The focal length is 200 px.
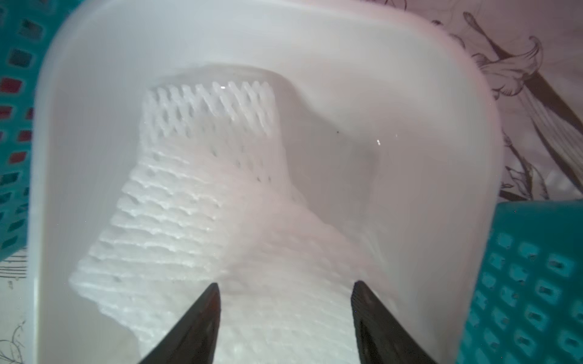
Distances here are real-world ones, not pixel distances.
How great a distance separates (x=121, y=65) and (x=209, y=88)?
0.033 metres

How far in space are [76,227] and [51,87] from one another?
0.050 m

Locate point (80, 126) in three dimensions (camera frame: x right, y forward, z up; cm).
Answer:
(-7.8, 7.7, 1.8)

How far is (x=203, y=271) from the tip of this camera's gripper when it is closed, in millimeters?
43

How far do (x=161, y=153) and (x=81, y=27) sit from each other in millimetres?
47

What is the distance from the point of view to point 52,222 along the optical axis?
0.252ft

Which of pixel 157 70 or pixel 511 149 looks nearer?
pixel 157 70

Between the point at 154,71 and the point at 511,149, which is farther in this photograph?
the point at 511,149

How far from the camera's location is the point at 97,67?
75mm

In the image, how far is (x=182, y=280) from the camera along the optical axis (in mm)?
99

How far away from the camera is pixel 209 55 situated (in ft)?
0.298

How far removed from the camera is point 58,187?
0.249ft

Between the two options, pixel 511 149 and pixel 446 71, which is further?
pixel 511 149

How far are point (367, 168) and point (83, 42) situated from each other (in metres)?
0.140

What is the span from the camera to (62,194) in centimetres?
7.7

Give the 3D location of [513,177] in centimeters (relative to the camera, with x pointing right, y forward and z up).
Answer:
(14.6, 13.1, 0.0)

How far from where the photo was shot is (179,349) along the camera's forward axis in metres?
0.062

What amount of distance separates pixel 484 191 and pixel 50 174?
15.5cm

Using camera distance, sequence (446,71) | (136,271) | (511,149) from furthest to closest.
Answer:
(511,149) → (136,271) → (446,71)

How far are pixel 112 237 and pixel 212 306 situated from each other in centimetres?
5.5

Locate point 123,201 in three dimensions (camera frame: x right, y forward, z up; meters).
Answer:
(-0.076, 0.095, -0.010)

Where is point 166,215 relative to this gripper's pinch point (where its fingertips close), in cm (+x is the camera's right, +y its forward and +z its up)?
(-5.8, 0.3, 3.4)

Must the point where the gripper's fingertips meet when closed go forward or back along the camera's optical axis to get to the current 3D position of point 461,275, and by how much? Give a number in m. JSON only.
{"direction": "back", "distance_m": 0.021}

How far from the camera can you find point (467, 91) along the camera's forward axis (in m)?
0.070

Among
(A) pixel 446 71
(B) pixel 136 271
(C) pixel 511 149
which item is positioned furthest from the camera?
(C) pixel 511 149

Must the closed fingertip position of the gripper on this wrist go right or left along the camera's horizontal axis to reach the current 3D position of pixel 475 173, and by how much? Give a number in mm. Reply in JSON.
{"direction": "right", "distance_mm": 67}

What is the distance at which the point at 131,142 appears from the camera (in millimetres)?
94
